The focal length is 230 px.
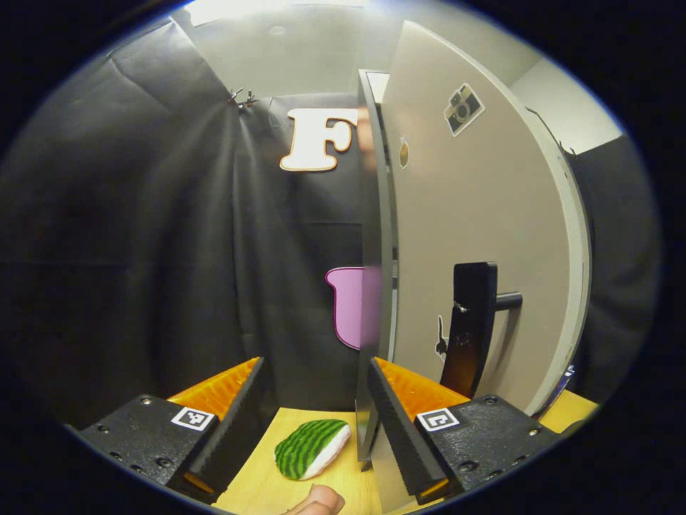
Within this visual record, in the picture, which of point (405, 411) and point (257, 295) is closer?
point (405, 411)

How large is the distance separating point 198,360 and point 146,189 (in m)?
0.444

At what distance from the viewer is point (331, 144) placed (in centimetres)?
63.4

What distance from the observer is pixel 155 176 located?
1.013 feet

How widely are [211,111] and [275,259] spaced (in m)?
0.568

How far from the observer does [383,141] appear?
315 mm

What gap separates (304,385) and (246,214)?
65.6cm

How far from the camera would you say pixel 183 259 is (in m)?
0.417

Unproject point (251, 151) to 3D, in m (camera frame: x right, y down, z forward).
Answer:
(-0.293, -0.406, 0.642)

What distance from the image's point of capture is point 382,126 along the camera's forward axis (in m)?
0.319

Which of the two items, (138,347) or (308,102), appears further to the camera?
(308,102)

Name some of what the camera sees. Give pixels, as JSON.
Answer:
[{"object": "wooden floor", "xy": [263, 486]}, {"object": "black handle", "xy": [470, 335]}]

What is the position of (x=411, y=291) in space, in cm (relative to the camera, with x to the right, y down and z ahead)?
(8.1, 4.4, 25.6)

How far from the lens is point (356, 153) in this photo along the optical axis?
62.9 centimetres

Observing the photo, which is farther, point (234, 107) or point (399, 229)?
point (234, 107)

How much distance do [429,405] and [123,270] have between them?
440mm

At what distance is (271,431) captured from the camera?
506 millimetres

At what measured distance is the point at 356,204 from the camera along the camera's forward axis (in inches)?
25.00
